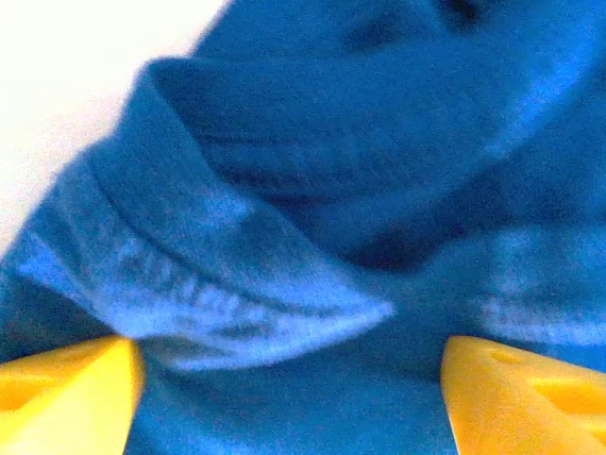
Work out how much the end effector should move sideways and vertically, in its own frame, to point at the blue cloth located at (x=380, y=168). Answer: Right by 1.8 centimeters, up by 4.1 centimeters
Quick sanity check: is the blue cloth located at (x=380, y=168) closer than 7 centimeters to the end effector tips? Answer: Yes
